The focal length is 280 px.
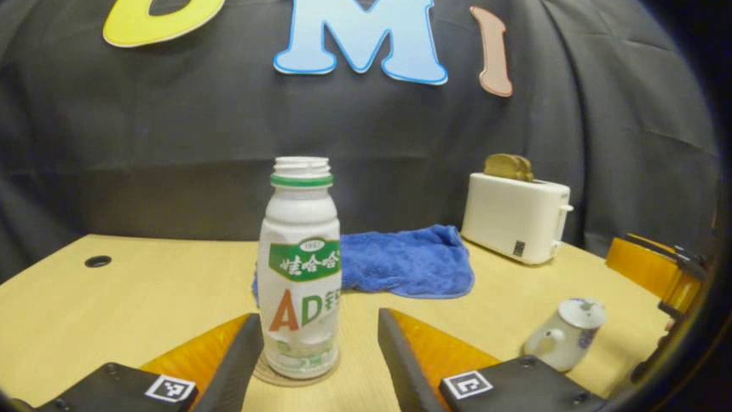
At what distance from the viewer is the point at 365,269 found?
39.6 centimetres

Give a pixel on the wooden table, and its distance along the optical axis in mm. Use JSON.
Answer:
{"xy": [107, 296], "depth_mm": 243}

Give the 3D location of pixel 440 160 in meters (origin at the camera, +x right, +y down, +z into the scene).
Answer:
(0.170, -0.113, 0.595)

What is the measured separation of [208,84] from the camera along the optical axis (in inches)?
15.88

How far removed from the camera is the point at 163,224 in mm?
460

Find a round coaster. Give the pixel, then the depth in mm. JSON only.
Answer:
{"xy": [268, 376], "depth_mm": 193}

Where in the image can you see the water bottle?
[299,270]

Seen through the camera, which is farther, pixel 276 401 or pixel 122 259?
pixel 122 259

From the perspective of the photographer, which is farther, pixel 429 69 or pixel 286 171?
pixel 429 69

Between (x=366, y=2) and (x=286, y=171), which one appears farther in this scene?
(x=366, y=2)

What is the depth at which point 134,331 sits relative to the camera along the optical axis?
20.0cm

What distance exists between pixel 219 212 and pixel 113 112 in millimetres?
350

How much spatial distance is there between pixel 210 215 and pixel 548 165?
3.165 ft

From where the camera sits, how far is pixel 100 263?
1.073ft

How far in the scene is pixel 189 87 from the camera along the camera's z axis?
0.392 metres

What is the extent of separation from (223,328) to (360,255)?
331 millimetres

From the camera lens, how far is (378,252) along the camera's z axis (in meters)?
0.450

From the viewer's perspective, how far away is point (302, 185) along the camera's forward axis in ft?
0.533

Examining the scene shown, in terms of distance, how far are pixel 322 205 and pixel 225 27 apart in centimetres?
51.2

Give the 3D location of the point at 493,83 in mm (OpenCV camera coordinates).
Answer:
(356, -356, 598)
